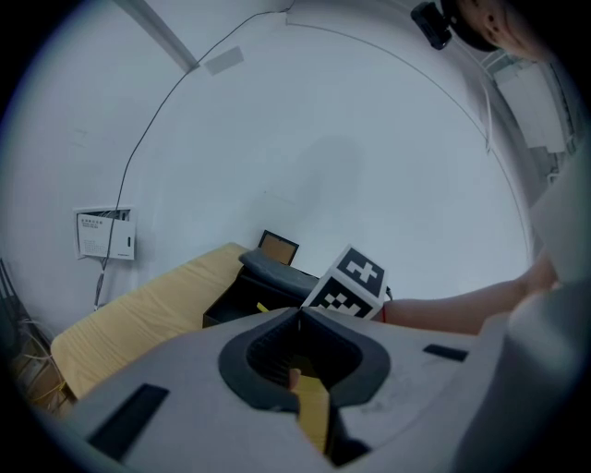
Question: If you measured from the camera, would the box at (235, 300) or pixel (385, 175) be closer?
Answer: The box at (235, 300) is nearer the lens.

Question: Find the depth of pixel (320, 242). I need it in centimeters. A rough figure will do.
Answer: Somewhere near 56 cm.

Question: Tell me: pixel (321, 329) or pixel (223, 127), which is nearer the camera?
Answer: Pixel (321, 329) is nearer the lens.

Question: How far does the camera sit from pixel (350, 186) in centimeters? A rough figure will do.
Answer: It's roughly 51 cm from the lens.

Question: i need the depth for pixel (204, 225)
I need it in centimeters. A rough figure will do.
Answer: It's roughly 55 cm from the lens.

